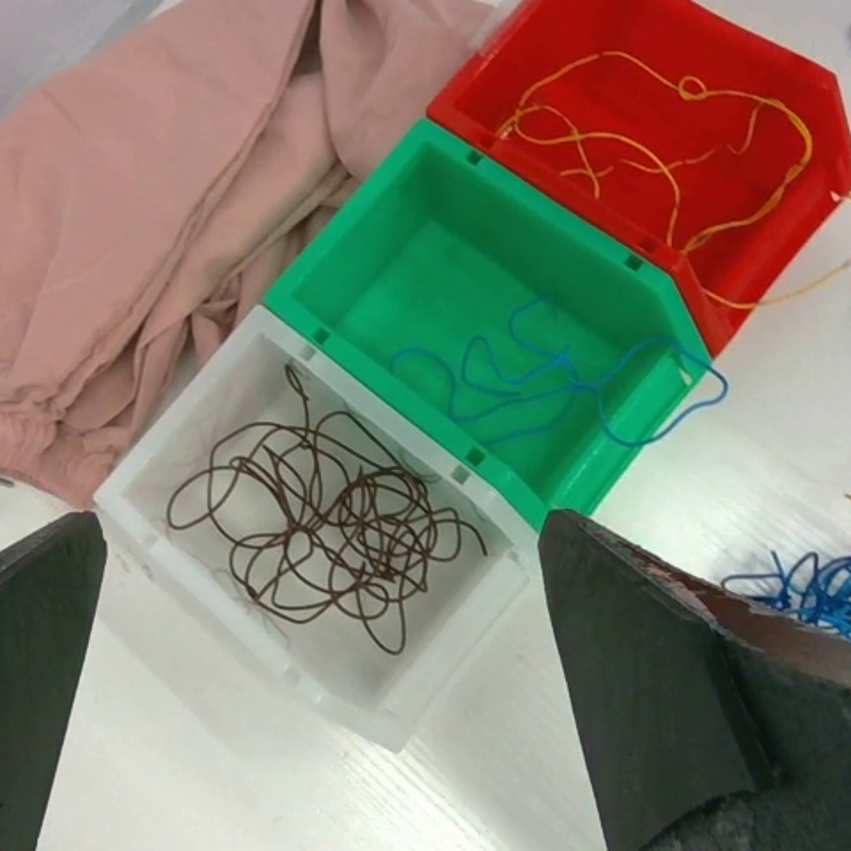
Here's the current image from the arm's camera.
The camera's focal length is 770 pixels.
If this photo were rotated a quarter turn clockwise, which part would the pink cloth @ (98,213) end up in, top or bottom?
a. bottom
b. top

b. top

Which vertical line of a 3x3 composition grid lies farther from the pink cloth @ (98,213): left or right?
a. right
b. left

a. right

